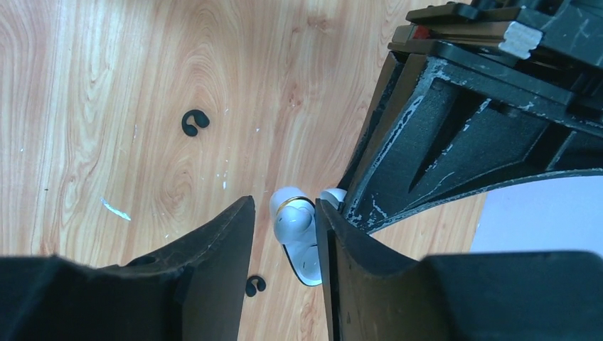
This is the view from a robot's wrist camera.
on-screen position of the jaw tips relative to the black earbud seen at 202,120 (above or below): Below
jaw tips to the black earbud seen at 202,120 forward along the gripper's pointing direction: 0.146m
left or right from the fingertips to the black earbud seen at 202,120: Left
